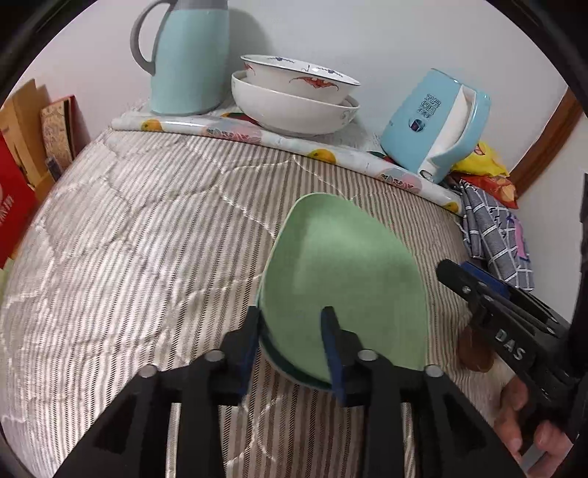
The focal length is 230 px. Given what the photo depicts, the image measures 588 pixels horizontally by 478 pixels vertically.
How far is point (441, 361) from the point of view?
0.186m

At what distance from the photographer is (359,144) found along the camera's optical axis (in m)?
0.350

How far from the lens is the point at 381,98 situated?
1.146ft

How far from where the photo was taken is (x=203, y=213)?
20.5cm

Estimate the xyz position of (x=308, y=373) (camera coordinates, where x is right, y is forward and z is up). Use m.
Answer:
(0.010, 0.112, -0.065)

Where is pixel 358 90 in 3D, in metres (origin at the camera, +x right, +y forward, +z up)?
(0.134, 0.344, 0.325)

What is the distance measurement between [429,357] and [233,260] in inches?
8.63

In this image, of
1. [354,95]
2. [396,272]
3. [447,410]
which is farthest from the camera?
[354,95]

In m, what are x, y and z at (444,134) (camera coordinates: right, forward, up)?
(0.233, 0.247, 0.184)

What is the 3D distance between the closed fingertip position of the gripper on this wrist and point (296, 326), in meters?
0.009

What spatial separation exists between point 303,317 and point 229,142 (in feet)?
0.800

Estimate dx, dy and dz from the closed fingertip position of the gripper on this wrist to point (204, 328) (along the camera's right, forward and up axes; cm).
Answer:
(-6.5, 2.6, -2.0)

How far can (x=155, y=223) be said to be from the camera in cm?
18.6

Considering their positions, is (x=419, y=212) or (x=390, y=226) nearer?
(x=390, y=226)

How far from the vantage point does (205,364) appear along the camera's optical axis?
2.78 inches

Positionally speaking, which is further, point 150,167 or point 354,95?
point 354,95

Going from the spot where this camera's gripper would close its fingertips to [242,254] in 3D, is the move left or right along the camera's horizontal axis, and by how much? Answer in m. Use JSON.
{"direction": "left", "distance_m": 0.042}

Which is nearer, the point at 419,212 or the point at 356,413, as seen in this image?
the point at 356,413

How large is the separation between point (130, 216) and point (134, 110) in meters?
0.255

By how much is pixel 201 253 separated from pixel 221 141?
16.9cm

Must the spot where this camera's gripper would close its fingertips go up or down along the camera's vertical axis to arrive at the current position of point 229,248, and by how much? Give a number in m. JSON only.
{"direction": "up", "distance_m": 0.041}

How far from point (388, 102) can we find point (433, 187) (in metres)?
0.212

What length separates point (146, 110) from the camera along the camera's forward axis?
0.888 ft

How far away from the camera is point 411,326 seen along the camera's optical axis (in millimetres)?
159

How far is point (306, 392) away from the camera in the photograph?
14.9 cm

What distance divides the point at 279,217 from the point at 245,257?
0.057 m

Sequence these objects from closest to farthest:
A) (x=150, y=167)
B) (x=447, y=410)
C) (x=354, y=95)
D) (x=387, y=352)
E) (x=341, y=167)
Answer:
(x=447, y=410)
(x=387, y=352)
(x=150, y=167)
(x=341, y=167)
(x=354, y=95)
